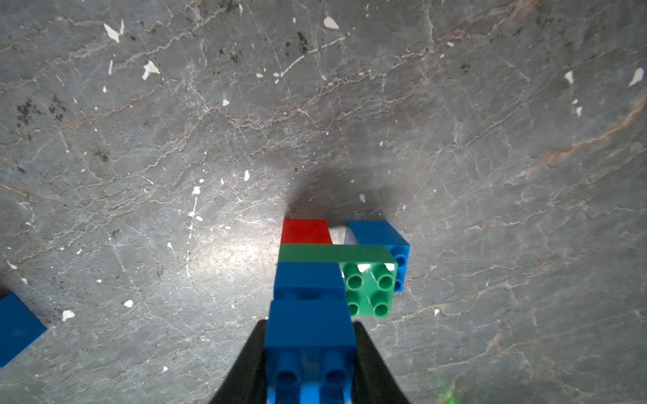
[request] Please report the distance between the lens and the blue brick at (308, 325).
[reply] 7.9 centimetres
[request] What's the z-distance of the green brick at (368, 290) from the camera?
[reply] 12.2 centimetres
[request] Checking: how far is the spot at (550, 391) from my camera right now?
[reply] 24.7 centimetres
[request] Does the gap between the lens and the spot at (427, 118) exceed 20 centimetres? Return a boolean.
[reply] false
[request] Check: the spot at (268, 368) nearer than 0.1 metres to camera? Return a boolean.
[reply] true
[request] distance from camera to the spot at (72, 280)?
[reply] 17.8 centimetres
